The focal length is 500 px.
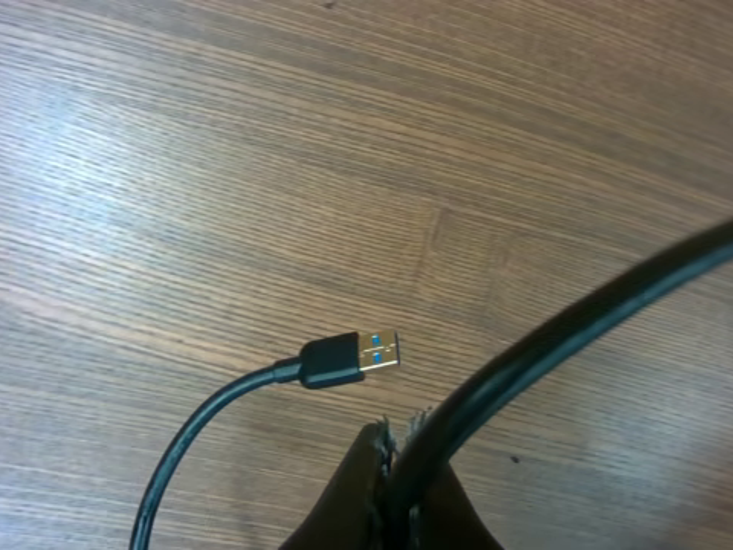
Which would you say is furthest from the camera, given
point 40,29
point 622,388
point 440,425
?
point 622,388

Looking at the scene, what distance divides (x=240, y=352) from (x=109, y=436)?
0.209 feet

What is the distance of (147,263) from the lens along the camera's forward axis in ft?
0.715

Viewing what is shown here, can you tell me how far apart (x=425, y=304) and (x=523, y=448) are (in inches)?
3.34

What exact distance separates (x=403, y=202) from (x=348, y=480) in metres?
0.172

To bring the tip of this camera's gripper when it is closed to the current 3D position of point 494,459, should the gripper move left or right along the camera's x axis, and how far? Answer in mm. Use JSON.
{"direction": "right", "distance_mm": 55}

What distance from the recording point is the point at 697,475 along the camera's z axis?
9.55 inches

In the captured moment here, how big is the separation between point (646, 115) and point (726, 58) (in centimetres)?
5.8

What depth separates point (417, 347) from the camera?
22.9 cm

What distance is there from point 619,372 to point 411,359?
0.106m

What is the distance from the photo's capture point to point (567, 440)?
0.773 ft

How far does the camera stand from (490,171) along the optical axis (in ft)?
0.767

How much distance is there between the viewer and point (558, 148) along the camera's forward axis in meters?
0.237

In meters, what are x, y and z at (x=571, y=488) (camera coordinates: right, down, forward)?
(0.101, 0.105, 0.236)

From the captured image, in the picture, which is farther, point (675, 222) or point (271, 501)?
point (675, 222)

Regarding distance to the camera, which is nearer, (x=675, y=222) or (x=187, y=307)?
(x=187, y=307)

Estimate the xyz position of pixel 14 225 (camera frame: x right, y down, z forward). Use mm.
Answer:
(-145, -20, 213)

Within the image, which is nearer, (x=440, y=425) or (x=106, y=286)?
(x=440, y=425)

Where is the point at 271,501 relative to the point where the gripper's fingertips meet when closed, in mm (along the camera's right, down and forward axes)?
(-48, 66, 127)

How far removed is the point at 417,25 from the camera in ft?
0.759

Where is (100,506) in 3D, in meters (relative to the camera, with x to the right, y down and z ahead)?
(-0.112, 0.097, 0.214)

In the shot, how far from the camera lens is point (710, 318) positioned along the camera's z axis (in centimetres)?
24.4

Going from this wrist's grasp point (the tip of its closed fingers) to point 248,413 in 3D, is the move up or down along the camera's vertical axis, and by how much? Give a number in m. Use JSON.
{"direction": "down", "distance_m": 0.027}

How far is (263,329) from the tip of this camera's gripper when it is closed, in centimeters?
13.7

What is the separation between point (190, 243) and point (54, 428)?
9.4 cm

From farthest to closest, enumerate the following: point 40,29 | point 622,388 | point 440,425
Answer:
point 622,388
point 40,29
point 440,425

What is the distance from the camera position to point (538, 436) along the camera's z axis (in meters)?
0.234
